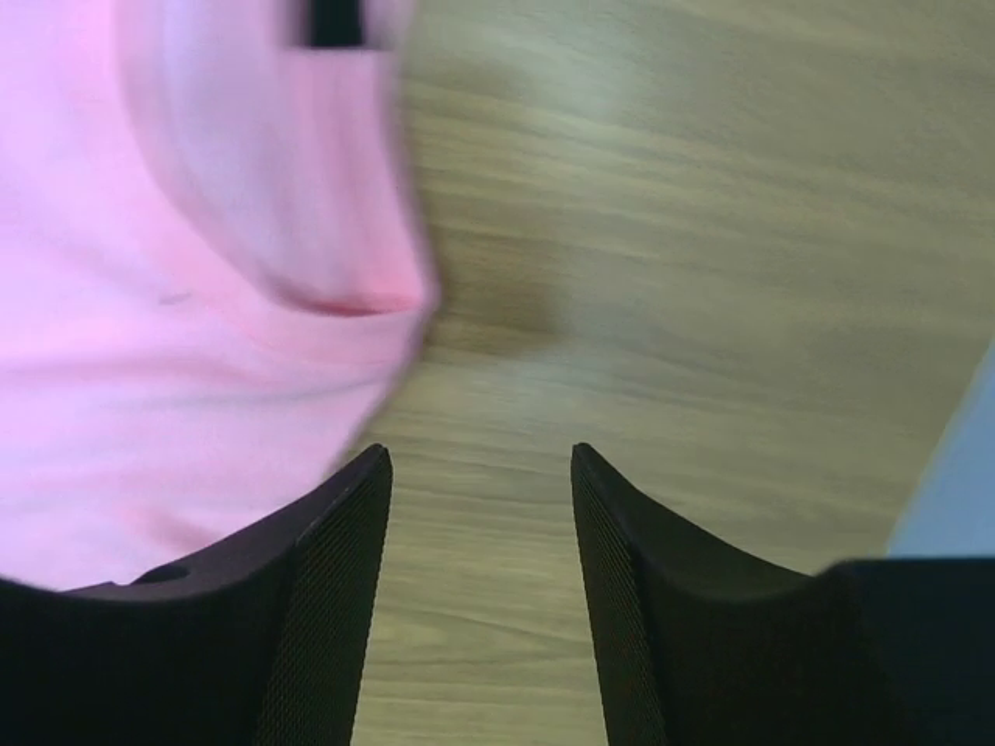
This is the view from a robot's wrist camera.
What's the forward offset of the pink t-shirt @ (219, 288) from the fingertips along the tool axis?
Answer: Approx. 5.9 centimeters.
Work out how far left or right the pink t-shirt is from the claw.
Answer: Estimate: 7.9 centimeters to the left.
